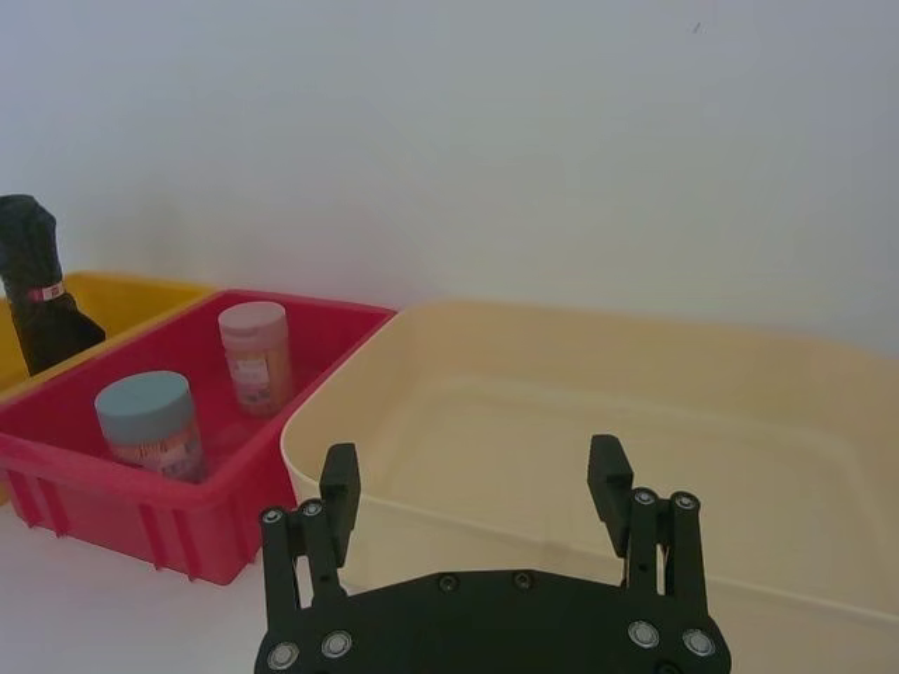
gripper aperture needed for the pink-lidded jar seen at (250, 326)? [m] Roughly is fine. 0.05
